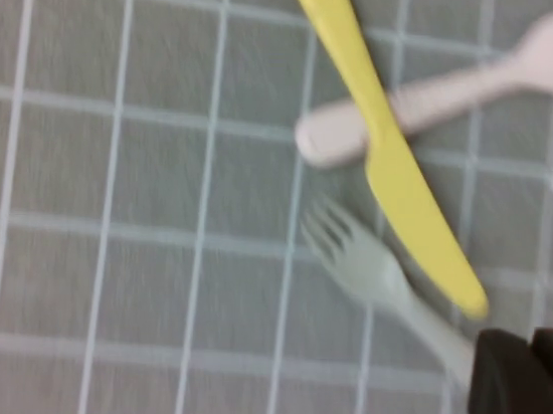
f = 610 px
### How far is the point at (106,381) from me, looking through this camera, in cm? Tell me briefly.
Approximately 27 cm.

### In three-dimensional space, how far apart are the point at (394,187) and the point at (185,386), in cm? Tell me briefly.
approx 13 cm

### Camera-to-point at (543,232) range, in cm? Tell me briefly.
About 30 cm from the camera.

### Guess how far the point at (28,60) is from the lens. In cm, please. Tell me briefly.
About 26 cm.

